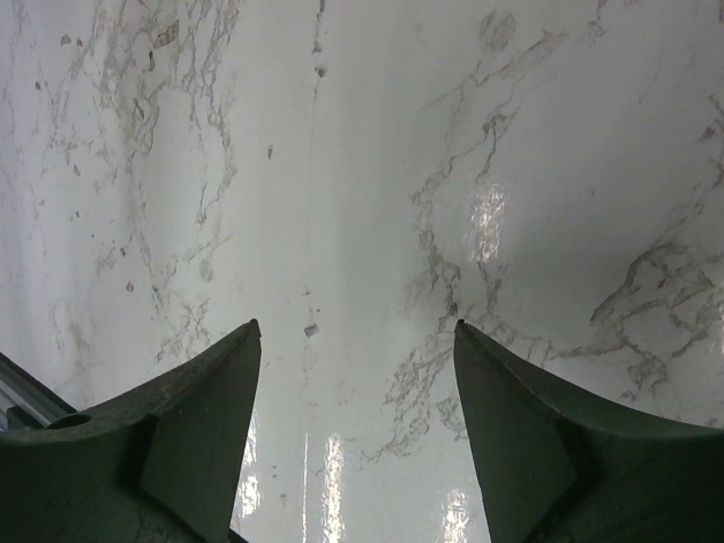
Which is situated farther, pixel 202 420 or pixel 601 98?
pixel 601 98

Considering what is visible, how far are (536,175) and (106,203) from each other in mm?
297

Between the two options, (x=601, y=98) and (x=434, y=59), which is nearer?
(x=601, y=98)

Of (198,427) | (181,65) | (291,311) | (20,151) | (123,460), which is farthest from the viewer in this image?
(20,151)

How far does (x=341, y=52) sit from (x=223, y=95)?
0.257 feet

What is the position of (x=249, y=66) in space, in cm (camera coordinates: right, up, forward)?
(-5.5, 10.0, 21.9)

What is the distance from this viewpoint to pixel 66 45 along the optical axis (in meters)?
0.32

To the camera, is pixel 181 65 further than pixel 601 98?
Yes

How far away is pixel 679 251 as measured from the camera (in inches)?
5.11

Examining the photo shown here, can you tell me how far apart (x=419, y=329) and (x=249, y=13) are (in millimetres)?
169

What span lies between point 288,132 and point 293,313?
0.09 m

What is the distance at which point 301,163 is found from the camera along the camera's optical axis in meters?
0.21

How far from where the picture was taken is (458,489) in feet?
0.61

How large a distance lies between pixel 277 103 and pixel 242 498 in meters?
0.23

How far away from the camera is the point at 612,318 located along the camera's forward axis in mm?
143

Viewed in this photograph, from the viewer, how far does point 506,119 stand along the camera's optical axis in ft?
0.50

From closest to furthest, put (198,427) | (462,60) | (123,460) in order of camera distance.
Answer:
1. (123,460)
2. (198,427)
3. (462,60)

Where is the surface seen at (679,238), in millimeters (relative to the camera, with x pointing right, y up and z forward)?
(92, 10, 129)

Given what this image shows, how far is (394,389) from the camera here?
7.73 inches

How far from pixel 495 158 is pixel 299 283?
110mm

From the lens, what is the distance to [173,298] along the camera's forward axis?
288 millimetres

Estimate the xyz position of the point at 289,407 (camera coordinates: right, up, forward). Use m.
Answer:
(-0.038, -0.072, 0.238)

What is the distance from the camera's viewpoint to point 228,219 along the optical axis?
245 millimetres
